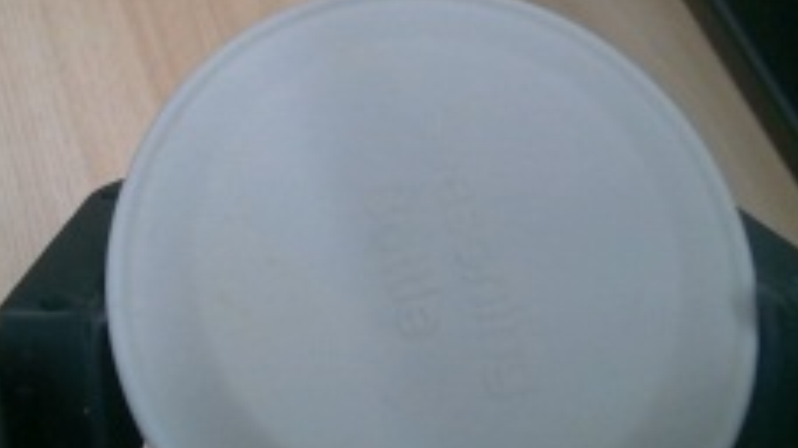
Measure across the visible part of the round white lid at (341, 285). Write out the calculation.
Actual size: about 6.3 cm
Edges: (110, 285), (750, 285)
Apparent size = 750 - 110 = 640 px
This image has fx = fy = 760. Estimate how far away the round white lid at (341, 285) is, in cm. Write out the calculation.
Depth = focal length * actual size / apparent size = 760 * 6.3 / 640 = 7.5 cm
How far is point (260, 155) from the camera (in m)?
0.079
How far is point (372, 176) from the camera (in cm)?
7.8
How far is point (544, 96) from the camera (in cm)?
8.1
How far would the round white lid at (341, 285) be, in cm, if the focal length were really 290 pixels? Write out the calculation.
Depth = focal length * actual size / apparent size = 290 * 6.3 / 640 = 2.9 cm
